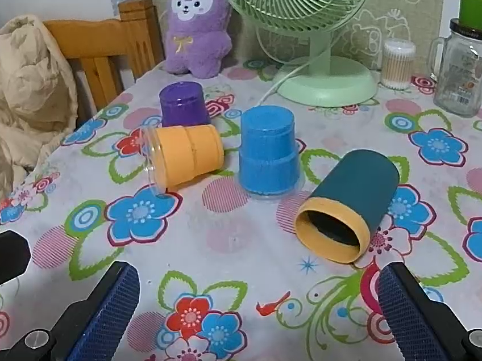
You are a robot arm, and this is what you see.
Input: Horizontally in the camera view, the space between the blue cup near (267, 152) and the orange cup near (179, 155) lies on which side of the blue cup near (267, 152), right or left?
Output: left
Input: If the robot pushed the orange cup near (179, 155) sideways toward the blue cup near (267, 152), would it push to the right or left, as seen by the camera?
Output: right
